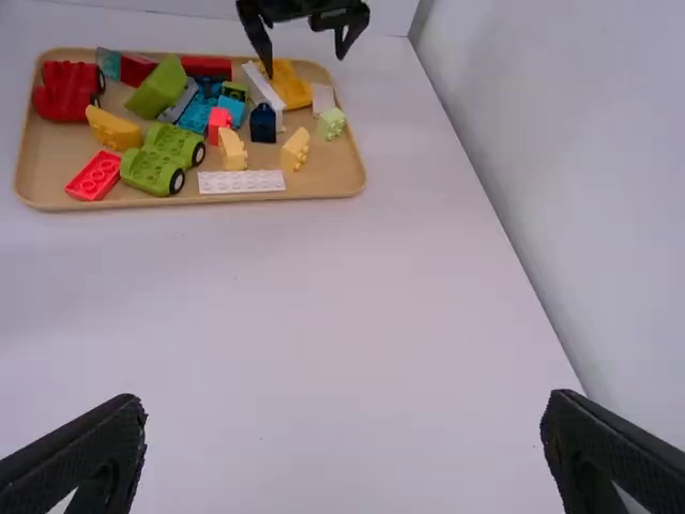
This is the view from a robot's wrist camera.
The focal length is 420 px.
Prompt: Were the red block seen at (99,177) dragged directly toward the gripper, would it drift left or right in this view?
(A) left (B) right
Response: B

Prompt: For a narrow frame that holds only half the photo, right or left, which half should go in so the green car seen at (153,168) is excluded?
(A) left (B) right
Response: B

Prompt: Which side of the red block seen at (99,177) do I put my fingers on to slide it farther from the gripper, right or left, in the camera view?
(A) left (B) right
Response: B

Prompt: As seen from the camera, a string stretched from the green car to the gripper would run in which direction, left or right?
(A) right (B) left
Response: A

